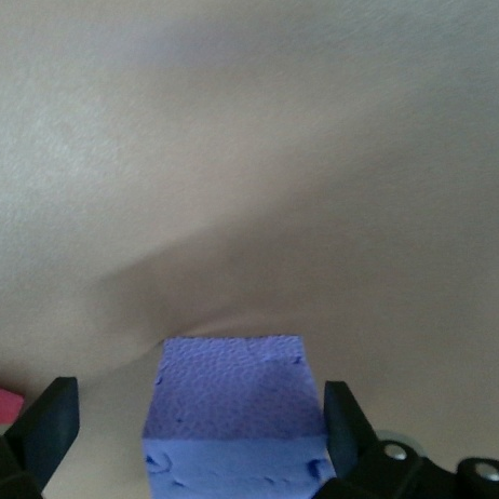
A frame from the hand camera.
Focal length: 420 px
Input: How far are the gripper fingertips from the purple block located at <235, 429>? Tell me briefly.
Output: About 0.031 m straight-line.
